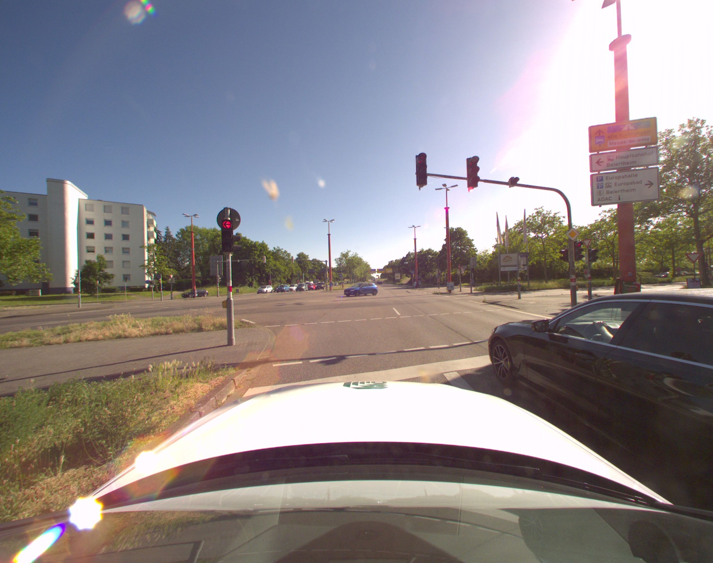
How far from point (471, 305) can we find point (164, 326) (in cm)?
1495

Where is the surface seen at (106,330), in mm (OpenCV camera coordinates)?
(-8278, 1633, 8676)

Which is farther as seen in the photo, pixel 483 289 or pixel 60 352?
pixel 483 289

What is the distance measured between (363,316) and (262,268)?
59278 millimetres

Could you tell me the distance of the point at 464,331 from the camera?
8001mm

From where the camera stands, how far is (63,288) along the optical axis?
1881 inches

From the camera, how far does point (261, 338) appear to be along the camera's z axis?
772 centimetres

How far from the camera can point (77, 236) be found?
51.5 meters

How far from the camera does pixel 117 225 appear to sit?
180 ft

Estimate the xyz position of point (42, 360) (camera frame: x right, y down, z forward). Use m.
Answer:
(-7.14, 1.78, 5.97)

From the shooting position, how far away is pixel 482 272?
66908 mm

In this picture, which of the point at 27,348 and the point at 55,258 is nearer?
the point at 27,348

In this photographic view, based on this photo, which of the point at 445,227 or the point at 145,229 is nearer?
the point at 445,227

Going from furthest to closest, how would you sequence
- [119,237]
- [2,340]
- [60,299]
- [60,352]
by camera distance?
[119,237] → [60,299] → [2,340] → [60,352]

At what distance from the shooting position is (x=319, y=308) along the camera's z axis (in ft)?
51.3

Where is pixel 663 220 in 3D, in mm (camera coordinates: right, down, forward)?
(31171, -6030, 27499)

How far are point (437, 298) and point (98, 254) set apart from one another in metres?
67.0

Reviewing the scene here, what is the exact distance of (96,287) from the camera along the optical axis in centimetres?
4334

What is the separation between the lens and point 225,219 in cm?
666

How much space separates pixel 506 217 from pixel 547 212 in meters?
5.23

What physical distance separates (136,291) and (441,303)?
197 ft

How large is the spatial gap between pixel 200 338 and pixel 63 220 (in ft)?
211

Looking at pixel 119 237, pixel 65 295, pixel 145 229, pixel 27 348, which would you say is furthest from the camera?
pixel 145 229
